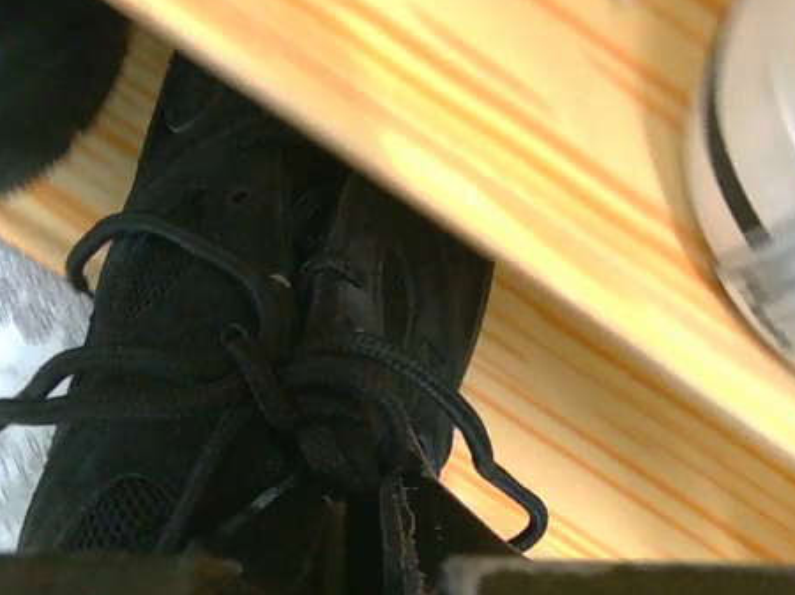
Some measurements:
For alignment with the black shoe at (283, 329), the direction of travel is left.
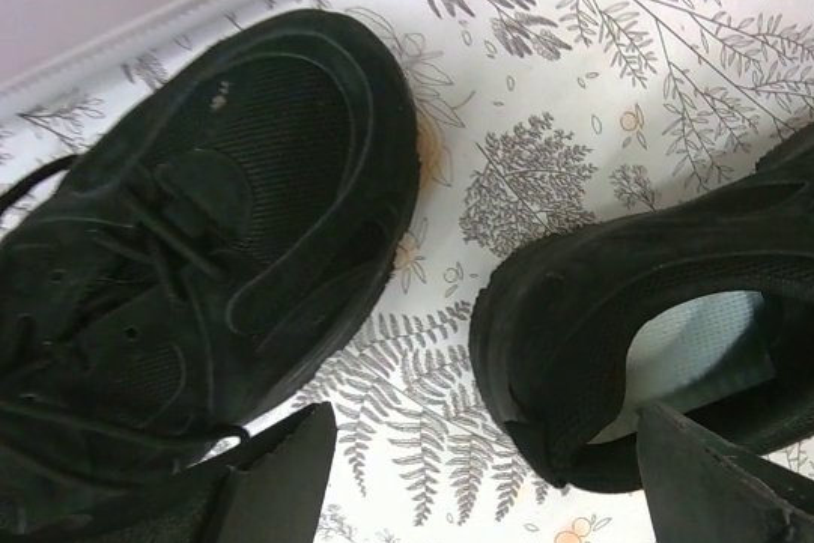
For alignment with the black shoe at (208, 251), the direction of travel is left.
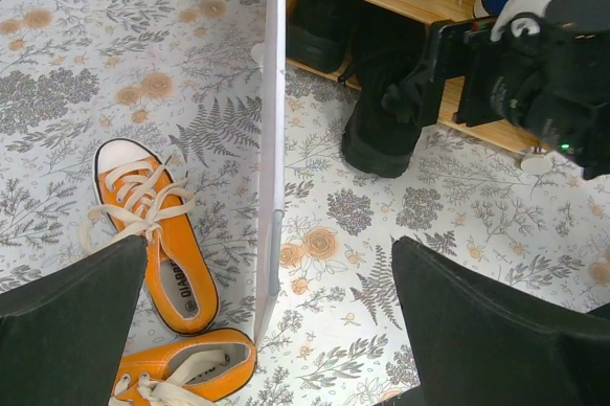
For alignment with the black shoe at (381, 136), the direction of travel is right.
